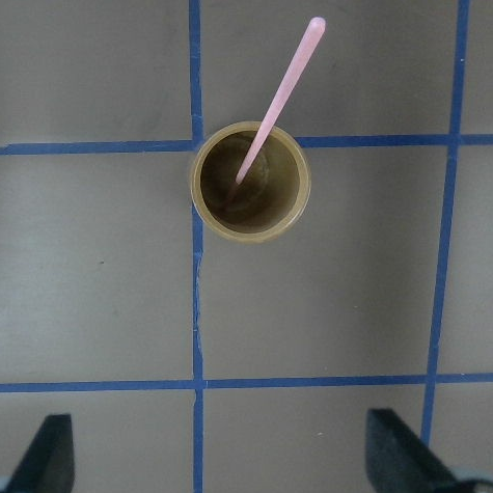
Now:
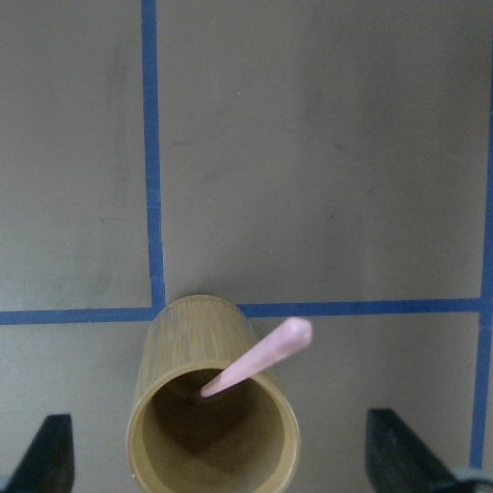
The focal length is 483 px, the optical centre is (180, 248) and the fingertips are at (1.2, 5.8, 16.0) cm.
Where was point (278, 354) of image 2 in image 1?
[302, 62]
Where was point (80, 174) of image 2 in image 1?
[137, 30]
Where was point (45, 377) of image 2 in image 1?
[108, 195]
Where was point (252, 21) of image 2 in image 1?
out of view
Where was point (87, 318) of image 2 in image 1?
[141, 148]
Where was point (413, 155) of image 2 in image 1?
[399, 16]
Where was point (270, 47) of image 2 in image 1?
out of view
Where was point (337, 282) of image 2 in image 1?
[337, 120]
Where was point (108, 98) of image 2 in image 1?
out of view
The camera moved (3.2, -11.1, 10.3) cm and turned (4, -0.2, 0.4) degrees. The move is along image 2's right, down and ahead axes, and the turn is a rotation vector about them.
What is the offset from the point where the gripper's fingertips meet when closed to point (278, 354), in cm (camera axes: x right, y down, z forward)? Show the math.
Same point in image 1: (302, 62)
Lens distortion: small
Without the rotation = (302, 62) rotated by (-4, 0.2, -0.4) degrees = (300, 99)
Parallax in y = 99 - 354 = -255 px
Pixels from centre = 99 - 248 = -149 px
Depth = (focal length * move down - pixels from centre * move ahead) / parallax = (483 * (-11.1) - (-149) * 10.3) / (-255) = (-5361.3 - (-1534.7)) / (-255) = -3826.6 / (-255) = 15.0 cm
Right of the camera = (x - centre x) * depth / focal length = (278 - 180) * 15.0 / 483 = 3.0 cm
Down from the camera = (y - centre y) * depth / focal length = (354 - 248) * 15.0 / 483 = 3.3 cm
Offset = (right, down, depth) - fingertips = (3.0, 3.3, 15.0) - (1.2, 5.8, 16.0) = (1.8, -2.5, -1.0) cm
Is that point where the fingertips would close? no
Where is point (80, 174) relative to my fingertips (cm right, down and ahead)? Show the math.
Same point in image 1: (137, 30)
Lens distortion: small
Without the rotation = (137, 30) rotated by (-4, 0.2, -0.4) degrees = (139, 70)
Parallax in y = 70 - 174 = -104 px
Pixels from centre = 70 - 248 = -178 px
Depth = (focal length * move down - pixels from centre * move ahead) / parallax = (483 * (-11.1) - (-178) * 10.3) / (-104) = (-5361.3 - (-1833.4)) / (-104) = -3527.9 / (-104) = 33.9 cm
Right of the camera = (x - centre x) * depth / focal length = (80 - 180) * 33.9 / 483 = -7.0 cm
Down from the camera = (y - centre y) * depth / focal length = (174 - 248) * 33.9 / 483 = -5.2 cm
Offset = (right, down, depth) - fingertips = (-7.0, -5.2, 33.9) - (1.2, 5.8, 16.0) = (-8.2, -11.0, 17.9) cm
Is that point where the fingertips would close? no
